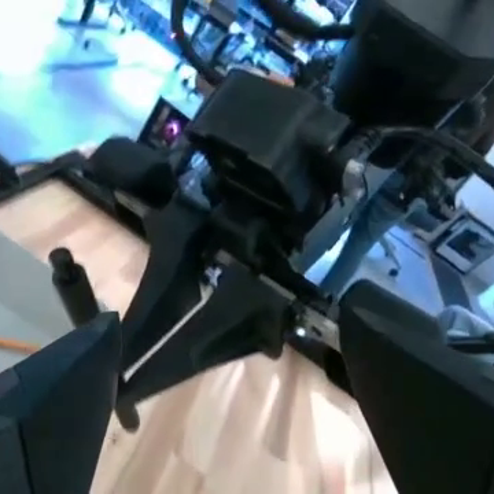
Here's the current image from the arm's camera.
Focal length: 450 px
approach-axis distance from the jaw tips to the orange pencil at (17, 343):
29 cm
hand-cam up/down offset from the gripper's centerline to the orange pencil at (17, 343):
18 cm down
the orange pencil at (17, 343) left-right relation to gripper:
left
